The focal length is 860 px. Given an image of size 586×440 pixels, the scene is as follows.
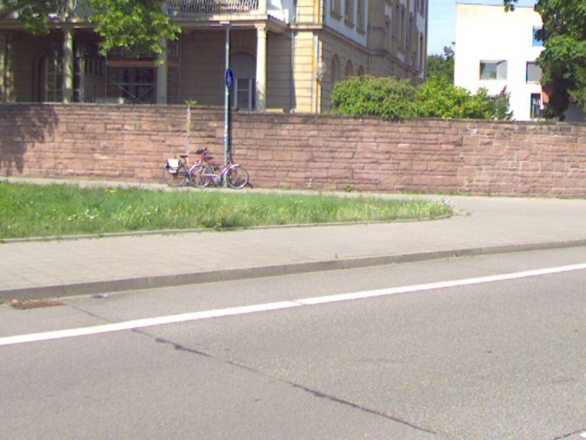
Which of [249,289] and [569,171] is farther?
[569,171]

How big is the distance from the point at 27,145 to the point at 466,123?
13.4m

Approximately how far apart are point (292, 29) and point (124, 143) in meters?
13.7

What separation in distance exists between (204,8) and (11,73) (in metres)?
11.6

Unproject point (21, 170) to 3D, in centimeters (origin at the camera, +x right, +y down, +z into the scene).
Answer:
(-840, -149, 2664)

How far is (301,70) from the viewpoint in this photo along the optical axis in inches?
1461

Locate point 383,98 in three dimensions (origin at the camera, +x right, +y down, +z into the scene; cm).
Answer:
(267, -345, 2509)

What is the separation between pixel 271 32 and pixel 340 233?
2475 cm

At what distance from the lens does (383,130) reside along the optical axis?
25.1 meters

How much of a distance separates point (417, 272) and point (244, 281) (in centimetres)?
241

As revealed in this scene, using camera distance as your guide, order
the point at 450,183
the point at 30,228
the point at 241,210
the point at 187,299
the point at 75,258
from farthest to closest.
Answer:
the point at 450,183 → the point at 241,210 → the point at 30,228 → the point at 75,258 → the point at 187,299

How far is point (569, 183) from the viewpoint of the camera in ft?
86.8

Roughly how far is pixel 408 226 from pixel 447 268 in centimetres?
398

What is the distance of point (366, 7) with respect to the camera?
46.9 metres

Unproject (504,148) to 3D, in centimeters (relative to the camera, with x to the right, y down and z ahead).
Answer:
(637, -208, 2575)

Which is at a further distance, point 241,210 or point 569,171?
point 569,171

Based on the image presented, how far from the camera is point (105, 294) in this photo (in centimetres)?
913

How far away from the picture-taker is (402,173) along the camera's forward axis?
25.3m

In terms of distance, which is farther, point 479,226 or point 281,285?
point 479,226

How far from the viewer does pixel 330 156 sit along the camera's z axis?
25145 millimetres

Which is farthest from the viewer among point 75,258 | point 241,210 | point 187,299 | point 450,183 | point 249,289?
point 450,183

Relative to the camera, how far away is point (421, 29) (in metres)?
68.2

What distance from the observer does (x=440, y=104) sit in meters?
25.6
